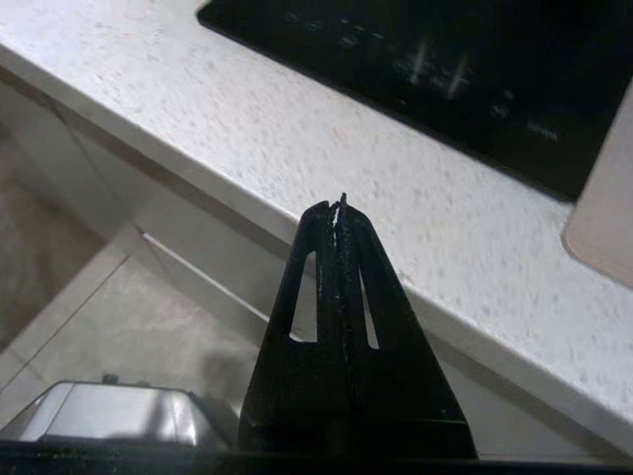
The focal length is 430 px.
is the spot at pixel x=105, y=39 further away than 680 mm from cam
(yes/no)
No.
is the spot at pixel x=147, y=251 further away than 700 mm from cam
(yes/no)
Yes.
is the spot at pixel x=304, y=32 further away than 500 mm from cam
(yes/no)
No.
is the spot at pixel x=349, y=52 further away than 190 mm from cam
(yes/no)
Yes.
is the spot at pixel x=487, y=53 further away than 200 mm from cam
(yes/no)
Yes.
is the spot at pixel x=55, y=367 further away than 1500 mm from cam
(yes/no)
No.
